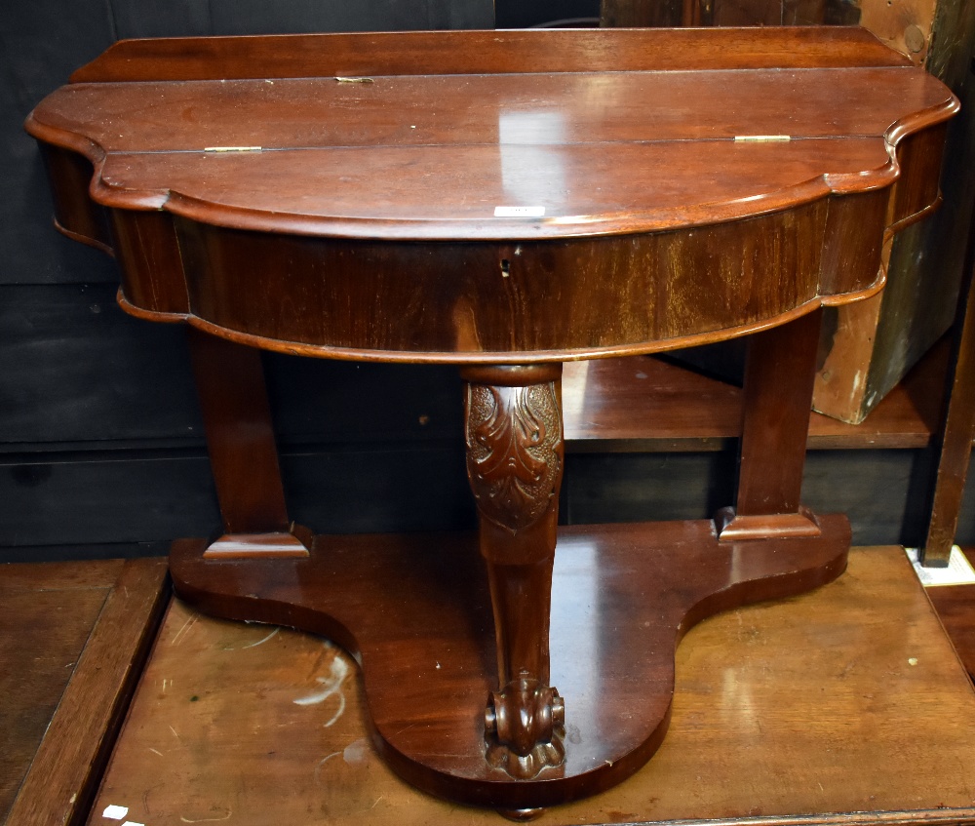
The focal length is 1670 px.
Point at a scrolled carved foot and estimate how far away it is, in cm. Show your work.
Position in the image: (525, 728)
Endpoints: (522, 779), (528, 677)
Apparent size = √((528 − 522)² + (779 − 677)²) = 102 px
True size ≈ 12.7 cm
Depth = focal length × true size / apparent size = 1670 × 12.7 / 102 = 207.9 cm
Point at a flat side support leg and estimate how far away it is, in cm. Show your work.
Position in the image: (242, 452)
Endpoints: (216, 337), (265, 556)
Apparent size = √((265 − 216)² + (556 − 337)²) = 224 px
True size ≈ 32.1 cm
Depth = focal length × true size / apparent size = 1670 × 32.1 / 224 = 239.3 cm
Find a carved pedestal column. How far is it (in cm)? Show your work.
Position in the image: (520, 551)
Endpoints: (511, 367), (526, 776)
Apparent size = √((526 − 511)² + (776 − 367)²) = 409 px
True size ≈ 46.4 cm
Depth = focal length × true size / apparent size = 1670 × 46.4 / 409 = 189.5 cm
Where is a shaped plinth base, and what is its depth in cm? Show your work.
Position in the image: (453, 638)
Endpoints: (185, 599), (838, 574)
Apparent size = √((838 − 185)² + (599 − 574)²) = 653 px
True size ≈ 91.5 cm
Depth = focal length × true size / apparent size = 1670 × 91.5 / 653 = 234.0 cm
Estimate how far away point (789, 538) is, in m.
2.465
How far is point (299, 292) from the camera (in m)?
1.748
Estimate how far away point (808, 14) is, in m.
2.329
